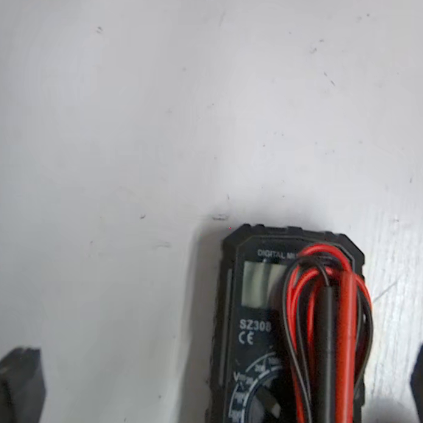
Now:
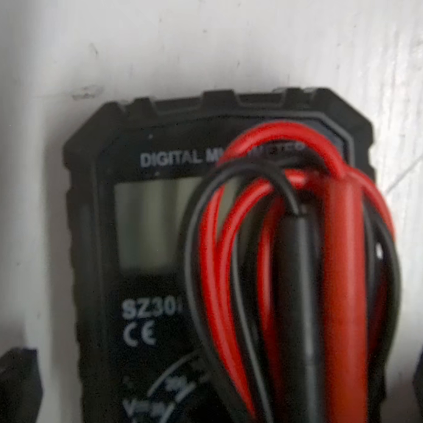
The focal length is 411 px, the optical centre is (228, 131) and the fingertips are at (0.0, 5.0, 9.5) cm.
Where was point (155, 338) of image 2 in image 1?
[253, 341]
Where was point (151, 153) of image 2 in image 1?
[263, 249]
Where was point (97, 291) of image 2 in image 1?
[230, 311]
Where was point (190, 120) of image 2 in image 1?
[281, 238]
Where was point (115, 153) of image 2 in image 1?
[247, 246]
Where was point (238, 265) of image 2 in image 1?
[299, 306]
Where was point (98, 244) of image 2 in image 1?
[234, 288]
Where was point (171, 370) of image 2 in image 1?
[258, 361]
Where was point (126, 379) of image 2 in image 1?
[237, 360]
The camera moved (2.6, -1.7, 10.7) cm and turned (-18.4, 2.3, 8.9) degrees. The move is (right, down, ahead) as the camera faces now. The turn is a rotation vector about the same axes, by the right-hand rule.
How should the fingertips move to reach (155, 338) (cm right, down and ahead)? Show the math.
In image 1: (253, 341)
Lens distortion: small
Corrected for the turn = (253, 341) rotated by (18.4, -2.3, -8.9) degrees = (254, 189)
Parallax in y = 189 - 338 = -149 px
Pixels from centre = 189 - 131 = 58 px
Depth = (focal length × move down - pixels from centre × move ahead) / parallax = (411 × (-1.7) - 58 × 10.7) / (-149) = (-698.7 - 620.6) / (-149) = -1319.3 / (-149) = 8.9 cm
Right of the camera ≈ -1.6 cm
Down from the camera ≈ 4.2 cm
Offset = (right, down, depth) - fingertips = (-1.6, 4.2, 8.9) - (0.0, 5.0, 9.5) = (-1.6, -0.8, -0.6) cm
Between the fingers? maybe
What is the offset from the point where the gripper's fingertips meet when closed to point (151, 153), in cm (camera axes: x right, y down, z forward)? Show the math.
In image 1: (263, 249)
Lens distortion: small
Corrected for the turn = (263, 249) rotated by (18.4, -2.3, -8.9) degrees = (252, 109)
Parallax in x = 252 - 151 = 101 px
Pixels from centre = 252 - 228 = 24 px
Depth = (focal length × move right - pixels from centre × move ahead) / parallax = (411 × 2.6 - 24 × 10.7) / 101 = (1068.6 - 256.8) / 101 = 811.8 / 101 = 8.0 cm
Right of the camera = (x - centre x) × depth / focal length = (151 - 228) × 8.0 / 411 = -1.5 cm
Down from the camera = (y - centre y) × depth / focal length = (153 - 131) × 8.0 / 411 = 0.4 cm
Offset = (right, down, depth) - fingertips = (-1.5, 0.4, 8.0) - (0.0, 5.0, 9.5) = (-1.5, -4.6, -1.5) cm
Between the fingers? no
